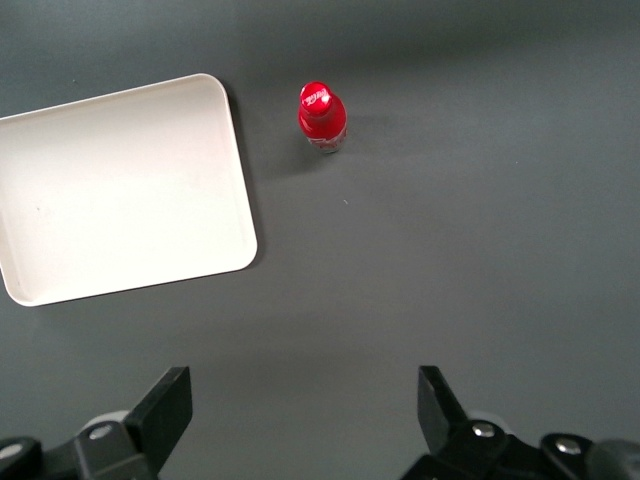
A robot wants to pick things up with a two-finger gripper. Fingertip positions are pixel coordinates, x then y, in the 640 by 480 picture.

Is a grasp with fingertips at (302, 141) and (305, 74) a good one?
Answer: Yes

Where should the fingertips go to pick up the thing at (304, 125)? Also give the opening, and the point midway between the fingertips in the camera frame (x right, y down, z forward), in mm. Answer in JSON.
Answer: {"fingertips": [[294, 129], [346, 92]], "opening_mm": 61, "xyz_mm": [-4, -125, 371]}

